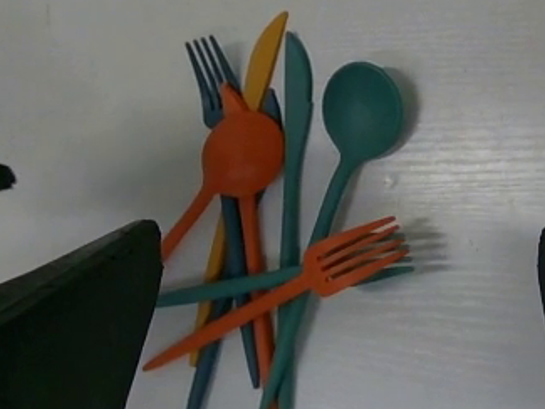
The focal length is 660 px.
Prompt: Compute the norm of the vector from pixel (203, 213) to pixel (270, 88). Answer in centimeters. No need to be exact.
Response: Looks like 8 cm.

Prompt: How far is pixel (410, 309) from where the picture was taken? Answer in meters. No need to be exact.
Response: Around 0.29 m.

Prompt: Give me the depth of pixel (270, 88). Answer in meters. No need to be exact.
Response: 0.34 m.

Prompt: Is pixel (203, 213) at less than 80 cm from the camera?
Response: Yes

